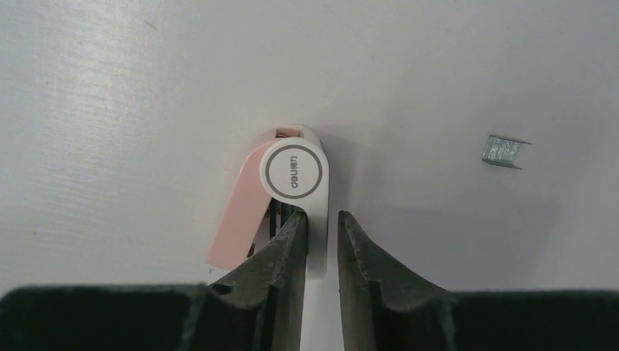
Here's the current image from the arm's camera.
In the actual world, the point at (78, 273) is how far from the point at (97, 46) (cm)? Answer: 10.3 centimetres.
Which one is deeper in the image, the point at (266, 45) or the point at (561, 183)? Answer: The point at (561, 183).
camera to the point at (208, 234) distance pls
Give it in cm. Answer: 16.7 centimetres.
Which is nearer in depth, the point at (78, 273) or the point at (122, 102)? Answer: The point at (122, 102).
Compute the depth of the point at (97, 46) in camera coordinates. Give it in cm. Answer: 14.0 centimetres.
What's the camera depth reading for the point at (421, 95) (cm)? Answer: 15.3 centimetres.
